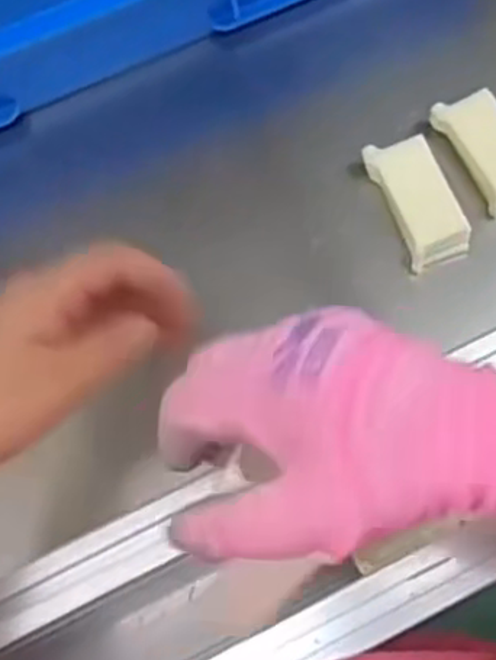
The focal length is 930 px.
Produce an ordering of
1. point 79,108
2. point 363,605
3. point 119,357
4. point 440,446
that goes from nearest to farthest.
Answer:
point 440,446 < point 119,357 < point 363,605 < point 79,108

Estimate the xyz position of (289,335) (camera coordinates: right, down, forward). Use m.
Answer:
(0.015, 0.002, 0.318)

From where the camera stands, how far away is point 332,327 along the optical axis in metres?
0.327

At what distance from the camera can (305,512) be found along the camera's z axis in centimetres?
30.2

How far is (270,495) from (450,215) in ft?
1.047

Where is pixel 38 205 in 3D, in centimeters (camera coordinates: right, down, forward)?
(-16.3, -9.8, 73.8)

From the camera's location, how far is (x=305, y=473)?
0.301m

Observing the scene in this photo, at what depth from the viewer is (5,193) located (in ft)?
2.342

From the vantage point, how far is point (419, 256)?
1.884 ft

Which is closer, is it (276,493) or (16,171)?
(276,493)

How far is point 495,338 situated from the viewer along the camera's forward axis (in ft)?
1.461

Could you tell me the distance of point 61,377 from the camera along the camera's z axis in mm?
351

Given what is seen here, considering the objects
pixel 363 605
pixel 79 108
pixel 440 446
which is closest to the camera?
pixel 440 446

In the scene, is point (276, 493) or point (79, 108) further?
point (79, 108)

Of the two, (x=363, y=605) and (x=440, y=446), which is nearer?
(x=440, y=446)

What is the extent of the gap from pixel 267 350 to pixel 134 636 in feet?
0.963

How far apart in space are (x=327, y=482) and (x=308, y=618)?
141 millimetres

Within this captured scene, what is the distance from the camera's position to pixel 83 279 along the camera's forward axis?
364 mm

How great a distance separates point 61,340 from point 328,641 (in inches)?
7.00

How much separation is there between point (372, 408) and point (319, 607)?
154mm

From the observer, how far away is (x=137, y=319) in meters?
0.372

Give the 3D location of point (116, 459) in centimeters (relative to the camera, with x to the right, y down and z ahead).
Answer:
(-9.4, 9.4, 68.8)

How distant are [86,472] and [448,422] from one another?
42.8cm
